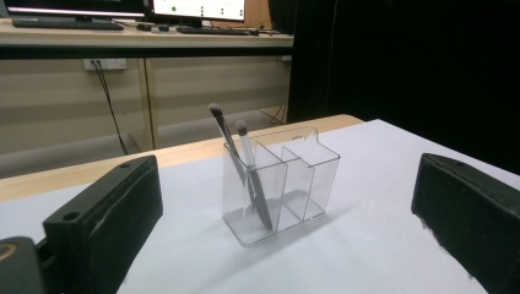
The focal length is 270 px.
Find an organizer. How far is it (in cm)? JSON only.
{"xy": [293, 170], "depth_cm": 27.3}
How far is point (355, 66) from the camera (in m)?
1.372
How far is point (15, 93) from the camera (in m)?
1.081
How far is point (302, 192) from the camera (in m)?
0.300
